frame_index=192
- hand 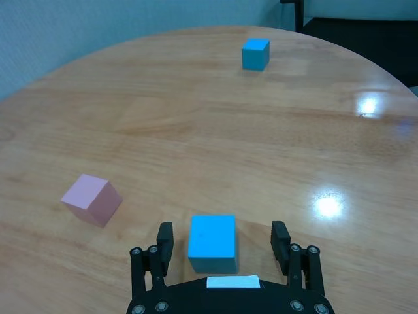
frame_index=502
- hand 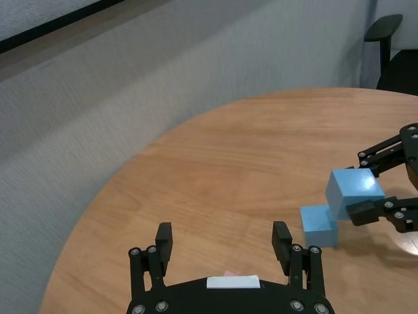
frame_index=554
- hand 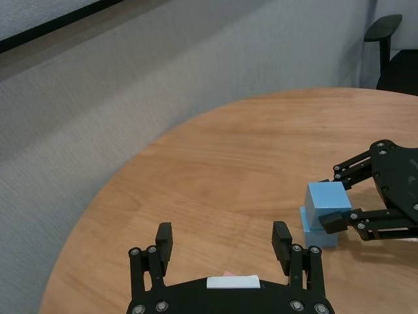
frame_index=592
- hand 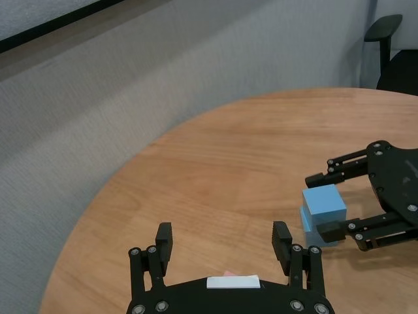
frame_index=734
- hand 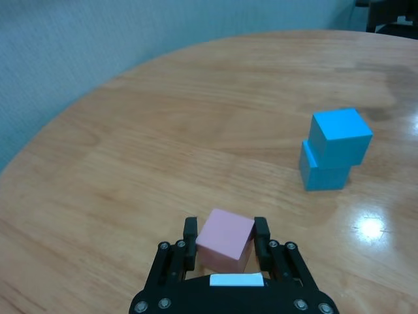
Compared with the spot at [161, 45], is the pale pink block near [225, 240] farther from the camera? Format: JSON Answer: {"answer": false}
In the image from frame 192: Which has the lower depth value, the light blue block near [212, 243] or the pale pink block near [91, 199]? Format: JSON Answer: {"answer": "light blue block"}
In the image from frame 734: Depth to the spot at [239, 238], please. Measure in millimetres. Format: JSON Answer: {"answer_mm": 163}
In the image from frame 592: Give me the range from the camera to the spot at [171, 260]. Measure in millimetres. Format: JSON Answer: {"answer_mm": 300}
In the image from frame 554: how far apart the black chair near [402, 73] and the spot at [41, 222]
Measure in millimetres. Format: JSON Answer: {"answer_mm": 1245}
